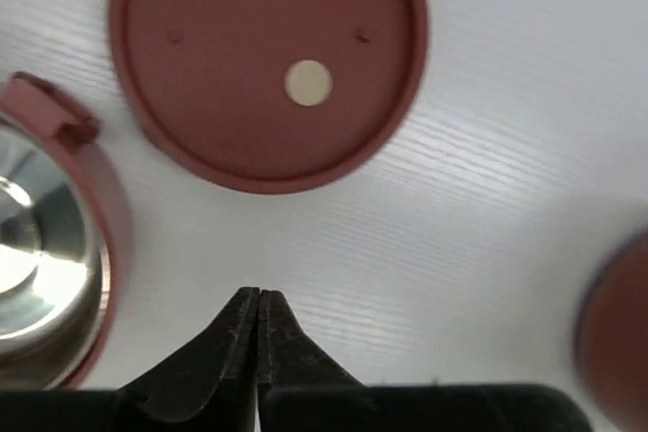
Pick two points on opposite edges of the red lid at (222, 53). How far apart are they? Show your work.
True size: about 14.1 cm
Edges: (113, 53), (425, 53)
Apparent size = 425 - 113 = 312 px
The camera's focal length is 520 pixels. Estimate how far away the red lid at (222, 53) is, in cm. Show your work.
Distance = focal length * true size / apparent size = 520 * 14.1 / 312 = 23.5 cm
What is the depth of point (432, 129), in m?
0.270
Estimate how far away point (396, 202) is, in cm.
27.6
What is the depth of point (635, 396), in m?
0.261
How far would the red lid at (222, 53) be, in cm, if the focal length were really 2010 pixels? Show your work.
Distance = focal length * true size / apparent size = 2010 * 14.1 / 312 = 90.8 cm
